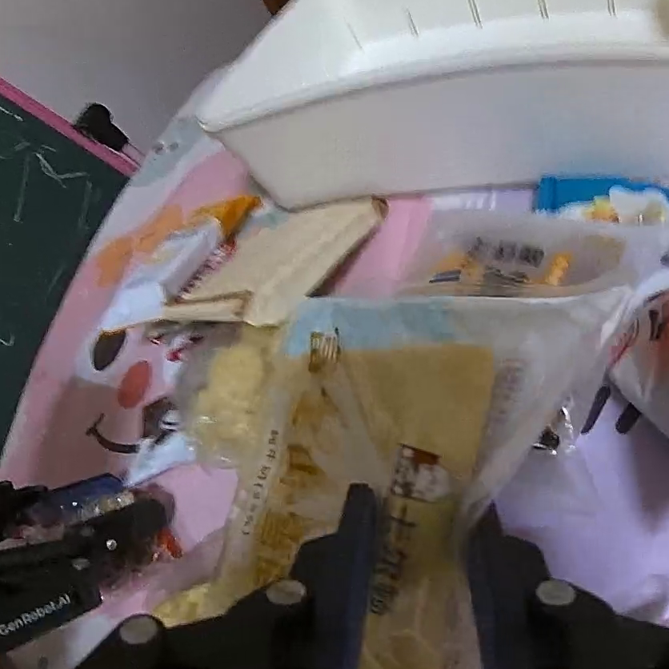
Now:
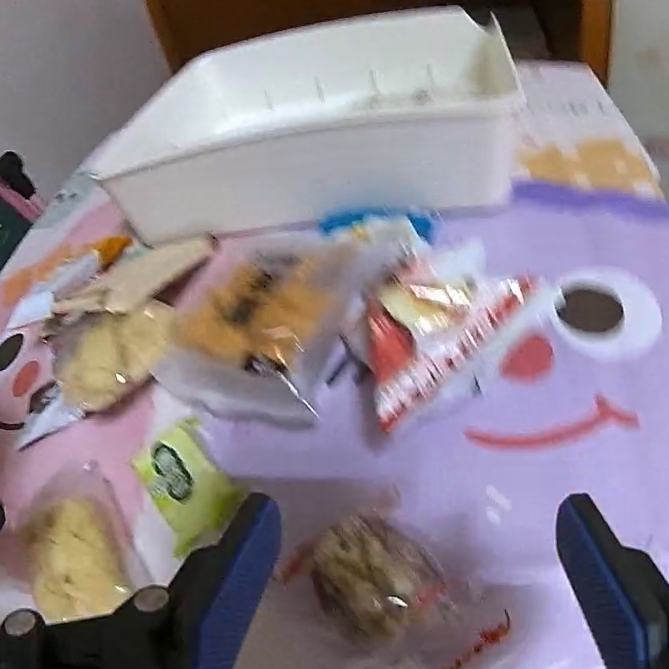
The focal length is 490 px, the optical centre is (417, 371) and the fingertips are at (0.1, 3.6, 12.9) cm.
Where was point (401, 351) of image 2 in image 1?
out of view
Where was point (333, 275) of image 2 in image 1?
[596, 283]
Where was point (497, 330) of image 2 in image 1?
out of view
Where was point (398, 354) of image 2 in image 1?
out of view
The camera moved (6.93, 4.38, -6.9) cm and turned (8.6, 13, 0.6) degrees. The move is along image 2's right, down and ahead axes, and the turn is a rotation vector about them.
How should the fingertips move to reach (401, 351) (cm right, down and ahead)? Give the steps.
Same point in image 1: out of view, so can't triangulate
Estimated depth ≈ 20.2 cm
Right of the camera = (x - centre x) · depth / focal length = (401 - 417) · 20.2 / 490 = -0.7 cm
Down from the camera = (y - centre y) · depth / focal length = (351 - 371) · 20.2 / 490 = -0.8 cm
Offset = (right, down, depth) - fingertips = (-0.7, -0.8, 20.2) - (0.1, 3.6, 12.9) = (-0.8, -4.4, 7.3) cm
Between the fingers? no
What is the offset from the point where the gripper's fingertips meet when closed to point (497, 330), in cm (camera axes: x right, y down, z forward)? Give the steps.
Same point in image 1: out of view, so can't triangulate
Estimated depth ≈ 20.3 cm
Right of the camera = (x - centre x) · depth / focal length = (497 - 417) · 20.3 / 490 = 3.3 cm
Down from the camera = (y - centre y) · depth / focal length = (330 - 371) · 20.3 / 490 = -1.7 cm
Offset = (right, down, depth) - fingertips = (3.3, -1.7, 20.3) - (0.1, 3.6, 12.9) = (3.2, -5.3, 7.4) cm
Between the fingers? no
